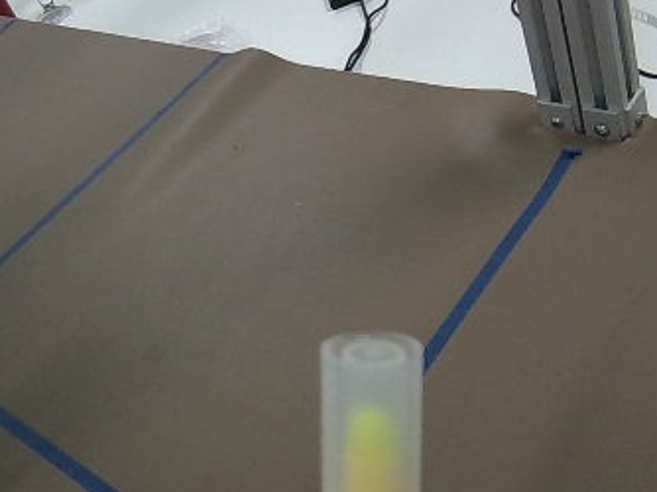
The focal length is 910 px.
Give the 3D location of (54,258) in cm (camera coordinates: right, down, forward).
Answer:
(-22.6, 1.0, 74.0)

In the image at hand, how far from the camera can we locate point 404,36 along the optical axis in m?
1.010

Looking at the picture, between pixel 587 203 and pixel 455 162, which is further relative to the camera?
pixel 455 162

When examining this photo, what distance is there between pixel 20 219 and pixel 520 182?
44.3 cm

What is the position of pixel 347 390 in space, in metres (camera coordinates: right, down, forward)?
(0.003, 0.022, 0.140)

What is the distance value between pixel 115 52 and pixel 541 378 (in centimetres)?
64.9

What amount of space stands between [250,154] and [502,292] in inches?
10.88

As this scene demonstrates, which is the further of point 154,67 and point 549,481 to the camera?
point 154,67

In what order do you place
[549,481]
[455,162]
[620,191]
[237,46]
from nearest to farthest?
[549,481]
[620,191]
[455,162]
[237,46]

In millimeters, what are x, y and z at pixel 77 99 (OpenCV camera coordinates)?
(-260, -152, 925)

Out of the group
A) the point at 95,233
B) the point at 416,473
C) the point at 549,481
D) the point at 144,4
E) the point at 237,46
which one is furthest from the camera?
the point at 144,4

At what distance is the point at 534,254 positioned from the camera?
22.63 inches

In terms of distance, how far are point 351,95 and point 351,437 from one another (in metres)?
0.646

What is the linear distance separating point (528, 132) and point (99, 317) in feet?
1.119

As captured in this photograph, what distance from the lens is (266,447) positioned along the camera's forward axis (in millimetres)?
538

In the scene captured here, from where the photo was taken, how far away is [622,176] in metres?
0.597

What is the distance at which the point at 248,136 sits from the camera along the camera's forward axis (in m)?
0.771

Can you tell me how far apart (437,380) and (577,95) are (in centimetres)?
22.0

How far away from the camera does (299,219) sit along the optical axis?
0.674m

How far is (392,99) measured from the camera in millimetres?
742

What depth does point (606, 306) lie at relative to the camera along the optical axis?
0.530 metres

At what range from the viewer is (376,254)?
621mm

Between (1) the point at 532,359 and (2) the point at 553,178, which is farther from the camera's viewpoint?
(2) the point at 553,178
